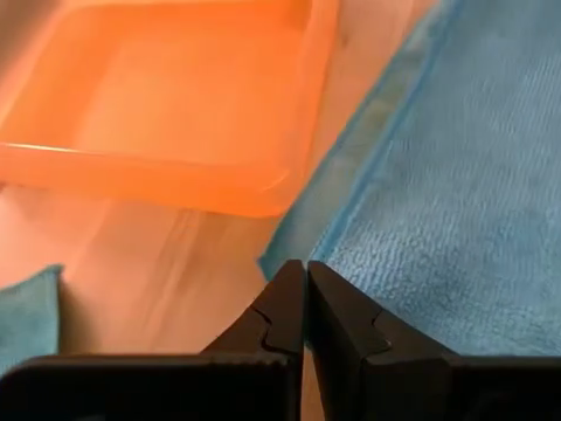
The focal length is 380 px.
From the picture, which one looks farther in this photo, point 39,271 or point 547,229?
point 39,271

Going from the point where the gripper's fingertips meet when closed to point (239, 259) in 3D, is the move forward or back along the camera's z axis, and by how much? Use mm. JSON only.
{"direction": "forward", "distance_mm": 92}

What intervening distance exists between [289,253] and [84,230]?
130 mm

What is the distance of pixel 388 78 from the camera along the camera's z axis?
0.743 feet

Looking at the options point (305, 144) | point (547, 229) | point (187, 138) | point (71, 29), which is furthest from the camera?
point (71, 29)

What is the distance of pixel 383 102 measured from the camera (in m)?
0.221

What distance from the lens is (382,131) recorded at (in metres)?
0.212

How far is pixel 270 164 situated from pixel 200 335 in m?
0.101

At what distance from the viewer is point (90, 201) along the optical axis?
0.238 m

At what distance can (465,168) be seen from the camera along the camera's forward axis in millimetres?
192

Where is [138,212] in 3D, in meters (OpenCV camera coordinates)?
(-0.086, 0.001, 0.227)

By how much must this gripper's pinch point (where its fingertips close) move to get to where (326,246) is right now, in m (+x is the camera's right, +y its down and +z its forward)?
(0.014, -0.002, 0.080)

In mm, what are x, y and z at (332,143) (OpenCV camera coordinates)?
(30, -38, 217)

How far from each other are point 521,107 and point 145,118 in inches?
9.00

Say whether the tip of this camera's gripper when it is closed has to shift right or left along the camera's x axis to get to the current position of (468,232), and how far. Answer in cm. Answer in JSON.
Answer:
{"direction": "right", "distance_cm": 7.8}

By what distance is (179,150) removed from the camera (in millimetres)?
240

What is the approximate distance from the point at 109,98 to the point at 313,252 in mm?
194

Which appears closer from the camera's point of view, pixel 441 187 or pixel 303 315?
pixel 303 315

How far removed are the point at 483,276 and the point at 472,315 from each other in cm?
1.8

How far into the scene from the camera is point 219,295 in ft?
0.642

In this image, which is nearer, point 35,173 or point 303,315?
point 303,315

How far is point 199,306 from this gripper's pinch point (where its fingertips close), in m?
0.104

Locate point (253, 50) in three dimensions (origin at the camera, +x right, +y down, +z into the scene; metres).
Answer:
(-0.019, -0.111, 0.263)

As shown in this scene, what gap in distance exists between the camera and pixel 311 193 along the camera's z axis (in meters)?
0.206

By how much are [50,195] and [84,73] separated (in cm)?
10.7

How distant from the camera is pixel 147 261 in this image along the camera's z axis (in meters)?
0.212

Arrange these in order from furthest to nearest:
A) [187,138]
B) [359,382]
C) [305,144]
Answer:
1. [187,138]
2. [305,144]
3. [359,382]
